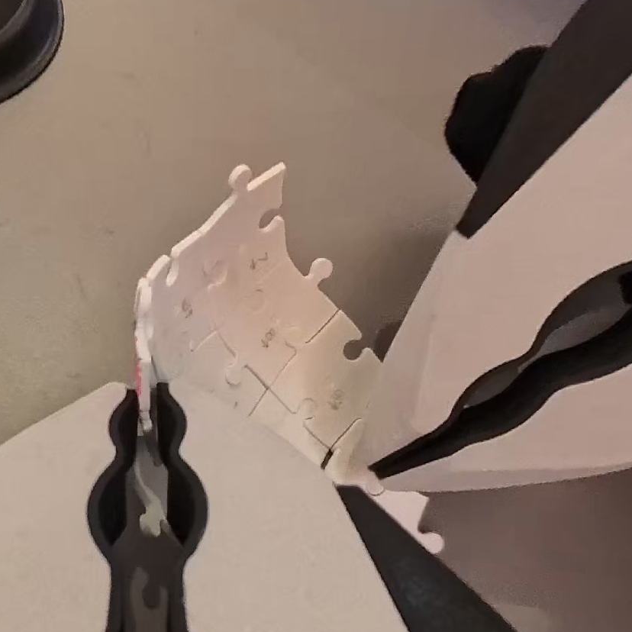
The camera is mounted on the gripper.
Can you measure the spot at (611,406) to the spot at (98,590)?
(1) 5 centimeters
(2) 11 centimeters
2
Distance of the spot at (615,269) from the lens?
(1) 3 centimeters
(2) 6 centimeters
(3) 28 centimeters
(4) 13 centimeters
4
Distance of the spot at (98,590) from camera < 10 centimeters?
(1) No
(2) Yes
2
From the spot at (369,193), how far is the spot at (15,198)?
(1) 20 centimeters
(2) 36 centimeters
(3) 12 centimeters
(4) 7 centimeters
3
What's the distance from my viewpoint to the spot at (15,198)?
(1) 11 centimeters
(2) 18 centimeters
2
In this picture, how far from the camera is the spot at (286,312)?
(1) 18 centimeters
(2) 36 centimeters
1
